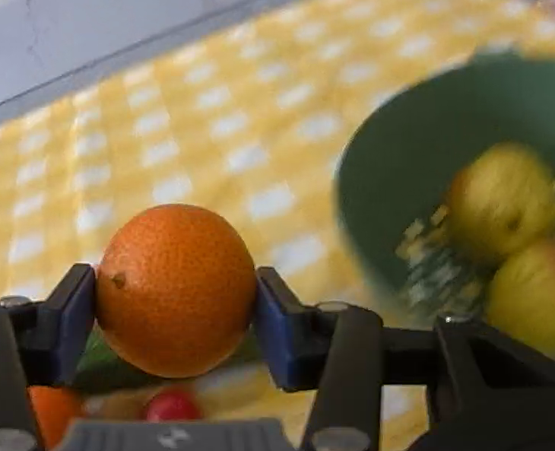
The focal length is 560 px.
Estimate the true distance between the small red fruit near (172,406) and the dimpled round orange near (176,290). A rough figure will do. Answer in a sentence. Going straight from the small red fruit near (172,406) to the dimpled round orange near (176,290) covers 0.16 meters.
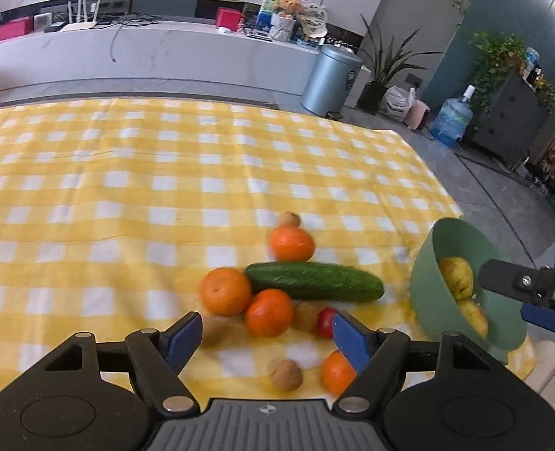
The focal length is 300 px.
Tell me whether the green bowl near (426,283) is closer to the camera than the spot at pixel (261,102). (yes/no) yes
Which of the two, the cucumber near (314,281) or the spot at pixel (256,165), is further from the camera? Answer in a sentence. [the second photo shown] Checking the cucumber near (314,281) against the spot at pixel (256,165), the farther from the camera turns out to be the spot at pixel (256,165).
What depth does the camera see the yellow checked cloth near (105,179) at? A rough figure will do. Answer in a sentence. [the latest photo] The yellow checked cloth near (105,179) is at a depth of 0.32 meters.
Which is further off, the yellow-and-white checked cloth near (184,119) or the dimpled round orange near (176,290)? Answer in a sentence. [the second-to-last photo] Seen from the camera, of the yellow-and-white checked cloth near (184,119) and the dimpled round orange near (176,290) the further one is the yellow-and-white checked cloth.
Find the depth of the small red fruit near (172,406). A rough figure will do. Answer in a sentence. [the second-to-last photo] The camera is separated from the small red fruit near (172,406) by 0.26 meters.
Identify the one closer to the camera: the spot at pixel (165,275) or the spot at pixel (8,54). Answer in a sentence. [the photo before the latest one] Depth-wise, of the spot at pixel (165,275) and the spot at pixel (8,54), the nearer is the spot at pixel (165,275).
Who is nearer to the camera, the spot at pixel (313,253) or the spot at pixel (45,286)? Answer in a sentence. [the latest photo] For the spot at pixel (313,253) versus the spot at pixel (45,286), closer to the camera is the spot at pixel (45,286).
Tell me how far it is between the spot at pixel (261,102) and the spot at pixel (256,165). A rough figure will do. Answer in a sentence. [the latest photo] Going straight from the spot at pixel (261,102) to the spot at pixel (256,165) covers 1.23 meters.
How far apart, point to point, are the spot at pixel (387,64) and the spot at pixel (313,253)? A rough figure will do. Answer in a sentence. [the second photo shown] The segment joining the spot at pixel (387,64) and the spot at pixel (313,253) has a length of 1.94 meters.
